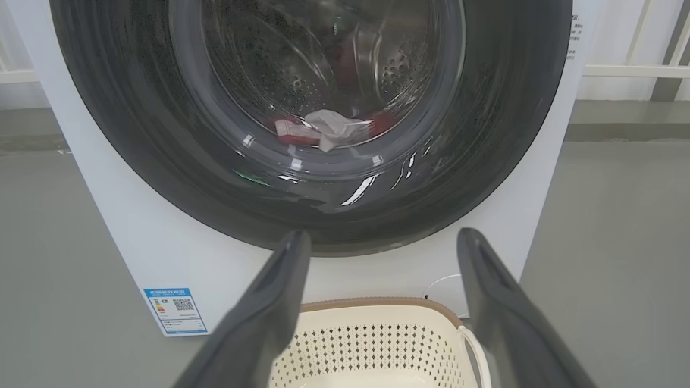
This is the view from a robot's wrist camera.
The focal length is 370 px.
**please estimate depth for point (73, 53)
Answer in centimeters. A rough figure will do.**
38 cm from the camera.

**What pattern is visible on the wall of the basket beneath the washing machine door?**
The wall of the basket has a regular pattern of small holes.

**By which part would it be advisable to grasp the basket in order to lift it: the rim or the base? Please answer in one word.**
Rim

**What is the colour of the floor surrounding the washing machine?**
The floor is grey.

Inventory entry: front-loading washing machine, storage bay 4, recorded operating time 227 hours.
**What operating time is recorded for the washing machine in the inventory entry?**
227 hours

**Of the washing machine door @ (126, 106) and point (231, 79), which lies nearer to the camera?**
The washing machine door @ (126, 106) is in front.

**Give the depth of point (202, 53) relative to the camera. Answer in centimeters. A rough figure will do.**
44 cm or so.

